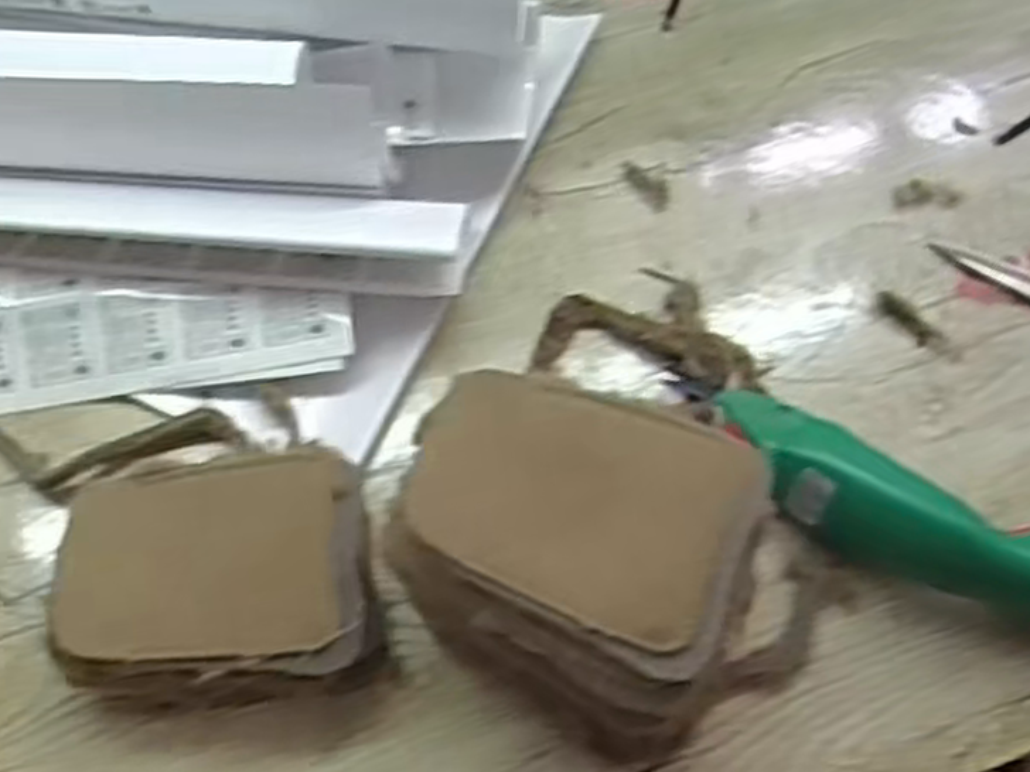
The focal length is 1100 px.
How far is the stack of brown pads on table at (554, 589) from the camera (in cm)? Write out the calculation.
Edge pixels: (397, 488), (743, 623)
Physical span ≈ 15.0 cm
Apparent span = √((743 − 397)² + (623 − 488)²) = 371 px
Depth = focal length × physical span ÷ apparent span = 1100 × 15.0 ÷ 371 = 44.5 cm
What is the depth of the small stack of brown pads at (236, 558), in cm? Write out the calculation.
Edge pixels: (46, 595), (379, 597)
Physical span ≈ 14.2 cm
Apparent span = √((379 − 46)² + (597 − 595)²) = 333 px
Depth = focal length × physical span ÷ apparent span = 1100 × 14.2 ÷ 333 = 46.9 cm
